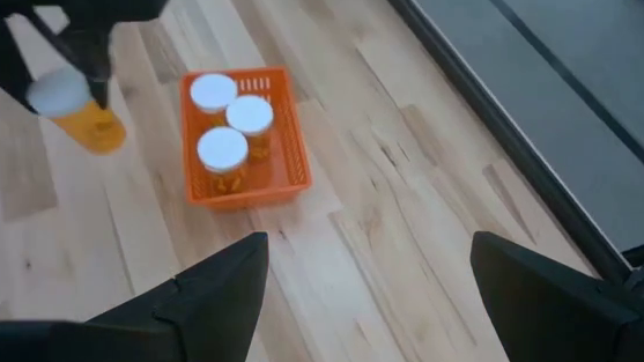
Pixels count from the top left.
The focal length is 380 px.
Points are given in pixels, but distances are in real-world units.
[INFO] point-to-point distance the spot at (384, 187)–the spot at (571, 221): 222mm
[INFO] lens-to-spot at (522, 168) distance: 455mm
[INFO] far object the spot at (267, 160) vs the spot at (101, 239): The spot at (267, 160)
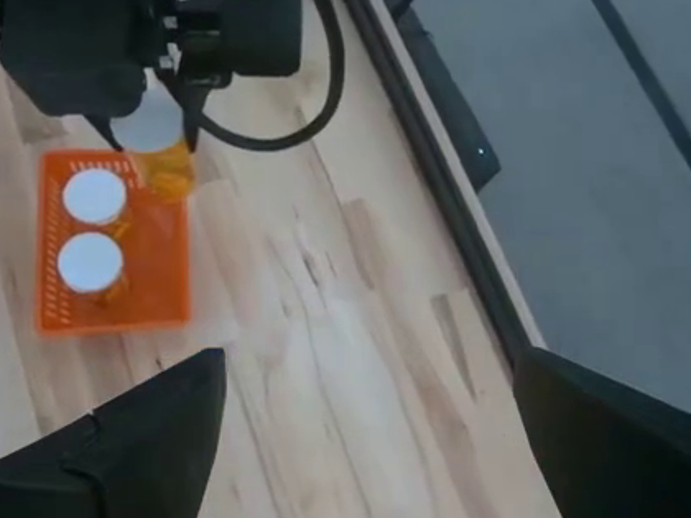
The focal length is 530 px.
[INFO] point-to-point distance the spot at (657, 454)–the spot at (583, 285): 1635mm
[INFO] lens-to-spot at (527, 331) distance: 506mm
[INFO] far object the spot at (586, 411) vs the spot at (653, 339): The spot at (653, 339)
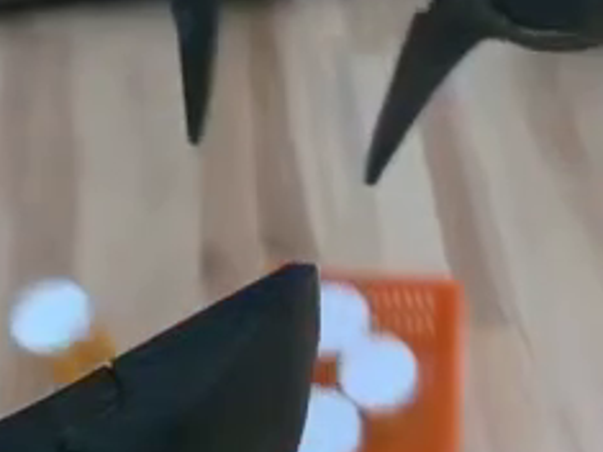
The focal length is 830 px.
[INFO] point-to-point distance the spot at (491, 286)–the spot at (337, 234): 120mm
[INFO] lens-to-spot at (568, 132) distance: 651mm
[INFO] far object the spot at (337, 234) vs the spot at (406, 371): The spot at (337, 234)
